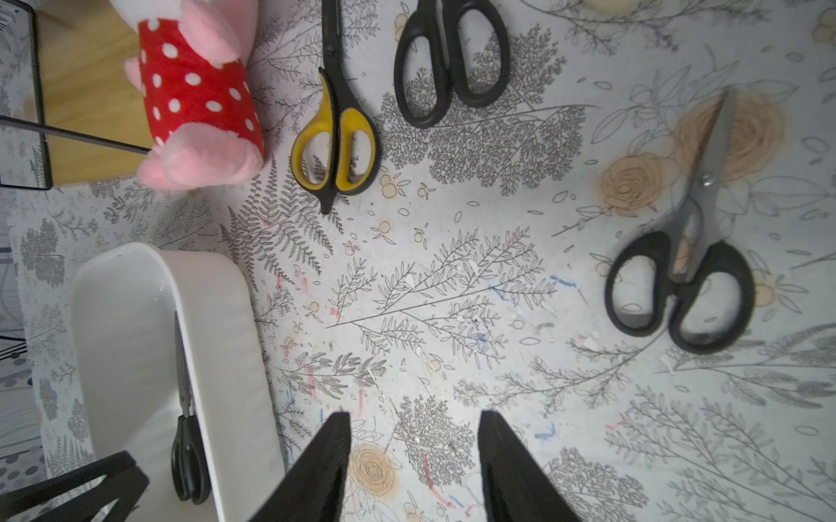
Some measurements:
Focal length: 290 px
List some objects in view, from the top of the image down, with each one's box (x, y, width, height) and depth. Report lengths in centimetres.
1. yellow and black scissors: [291, 0, 89, 214], 20.7 cm
2. pink plush toy: [111, 0, 153, 191], 18.7 cm
3. wooden board: [37, 0, 115, 185], 31.8 cm
4. black scissors: [604, 87, 151, 267], 14.2 cm
5. white plastic container: [68, 243, 216, 279], 29.0 cm
6. black scissors: [171, 312, 40, 193], 27.9 cm

